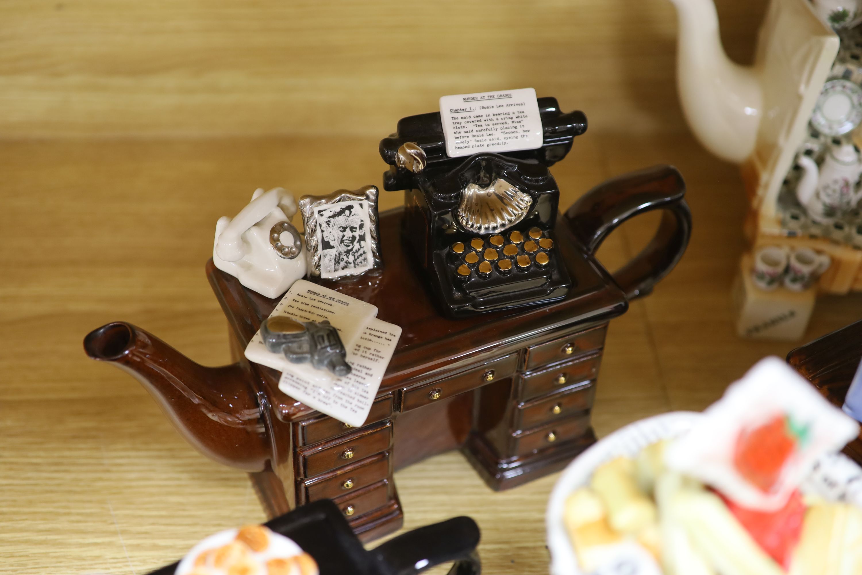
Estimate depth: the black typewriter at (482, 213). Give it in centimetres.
49.1
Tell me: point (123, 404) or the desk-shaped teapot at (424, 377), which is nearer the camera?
desk-shaped teapot at (424, 377)
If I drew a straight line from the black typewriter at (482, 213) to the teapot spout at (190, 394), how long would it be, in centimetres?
13.0
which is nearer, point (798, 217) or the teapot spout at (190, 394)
teapot spout at (190, 394)
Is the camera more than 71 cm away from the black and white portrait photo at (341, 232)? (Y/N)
N
